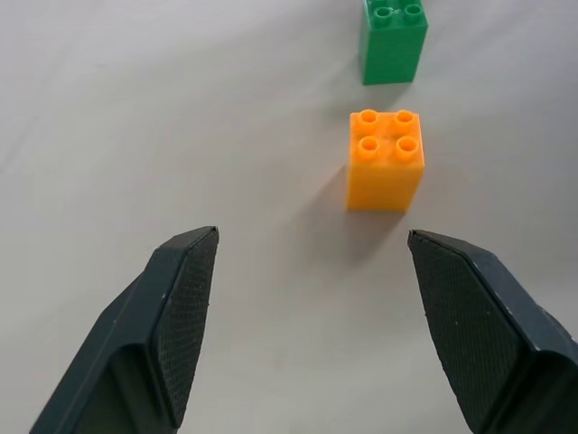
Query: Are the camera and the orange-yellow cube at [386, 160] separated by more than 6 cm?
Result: Yes
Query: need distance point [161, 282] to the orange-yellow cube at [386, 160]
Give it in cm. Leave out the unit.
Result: 11.9
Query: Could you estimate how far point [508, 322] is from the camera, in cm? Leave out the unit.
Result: 6.2
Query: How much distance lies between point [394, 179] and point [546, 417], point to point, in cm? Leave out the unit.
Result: 11.6
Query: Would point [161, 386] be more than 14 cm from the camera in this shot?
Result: No
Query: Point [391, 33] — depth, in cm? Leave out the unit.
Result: 19.6
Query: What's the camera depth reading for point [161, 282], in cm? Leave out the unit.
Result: 6.7
